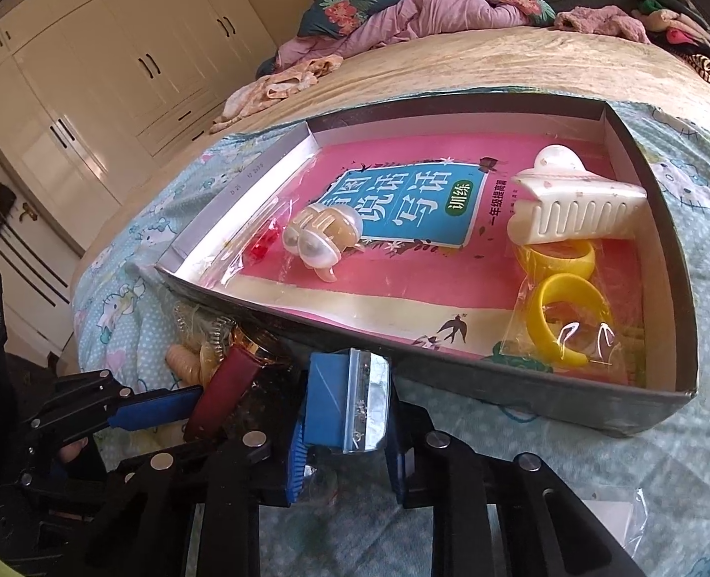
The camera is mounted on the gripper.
Query: Report the depth value at the bag at (563, 317). Round it. Reply in plain English.
Result: It's roughly 9 cm from the lens.
Query: What distance separates point (450, 51) from the camera? Round it. Reply in plain English.
Result: 57 cm from the camera.
Query: Estimate how far from the lens point (272, 499) is. Round it. Reply in plain English.
Result: Depth: 6 cm.
Query: Which is closer: point (466, 124), point (313, 320)? Reply in plain English.
Result: The nearer one is point (313, 320).
Query: Depth to point (218, 105), please. Round it. Reply in plain English.
Result: It's about 194 cm away.
Query: How far is point (418, 487) from me, looking through this camera? Round it. Reply in plain English.
Result: I'd say 6 cm.
Query: Where along the depth axis is point (220, 452), counting from the camera? Round it. Reply in plain English.
Result: 7 cm, roughly.
